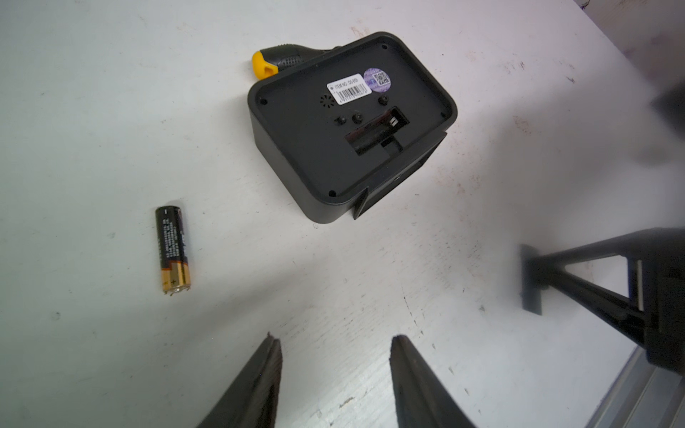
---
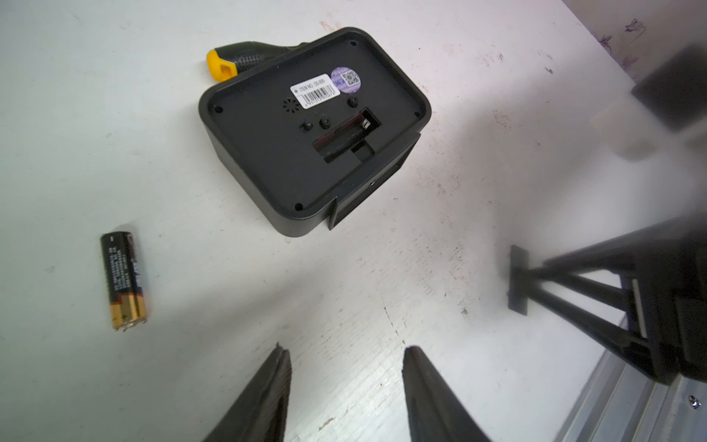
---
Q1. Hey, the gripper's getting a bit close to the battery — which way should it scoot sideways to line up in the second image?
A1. left

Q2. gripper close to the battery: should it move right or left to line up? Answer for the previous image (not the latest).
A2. left

